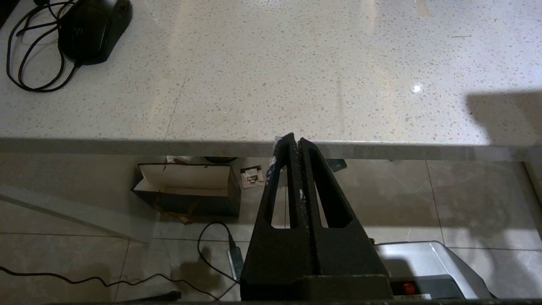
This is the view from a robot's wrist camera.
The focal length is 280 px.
As seen in the photo, which lies farther from the camera: the tiled floor near (444, 203) or point (154, 127)?
[A] point (154, 127)
[B] the tiled floor near (444, 203)
=> B
What is the depth value of point (113, 145)?
[A] 32cm
[B] 46cm
[C] 22cm
=> A
Tell me if point (183, 143) is beyond 20cm from the camera.
[A] No
[B] Yes
=> B
For this image, determine the depth of point (465, 167).
[A] 30cm
[B] 47cm
[C] 113cm
[D] 73cm
=> C
Please give distance of point (23, 226) from the tiled floor near (444, 203).
[A] 106cm
[B] 173cm
=> B
